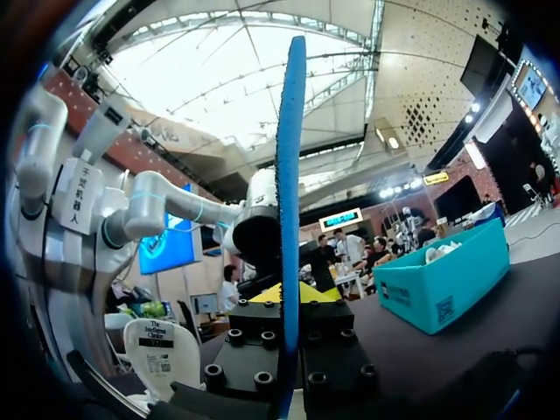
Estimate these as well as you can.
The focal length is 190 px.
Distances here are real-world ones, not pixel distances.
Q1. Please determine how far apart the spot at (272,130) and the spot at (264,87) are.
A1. About 1.35 metres.

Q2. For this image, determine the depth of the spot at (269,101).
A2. About 3.89 metres.

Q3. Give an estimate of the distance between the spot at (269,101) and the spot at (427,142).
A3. About 4.84 metres.

